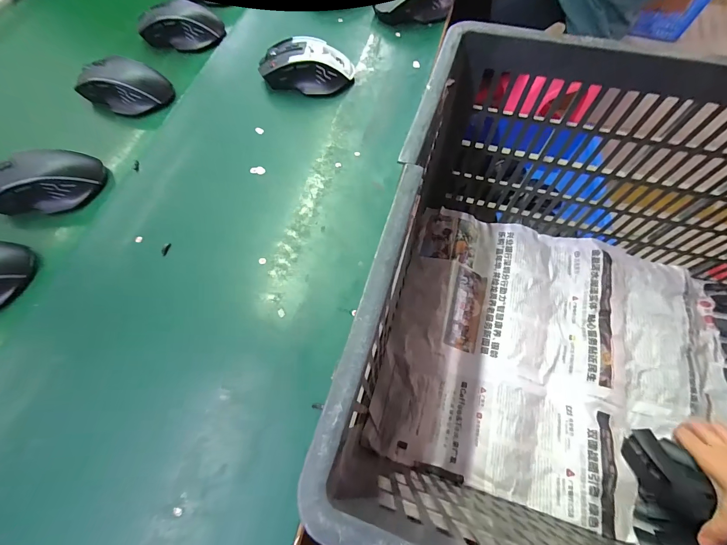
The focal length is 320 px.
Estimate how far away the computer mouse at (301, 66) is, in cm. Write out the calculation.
Endpoints: (259, 61), (354, 78)
Actual size ≈ 12.0 cm
Size in the image = √((354 − 259)² + (78 − 61)²) = 97 px
Depth = focal length × actual size ÷ size in the image = 320 × 12.0 ÷ 97 = 39.6 cm
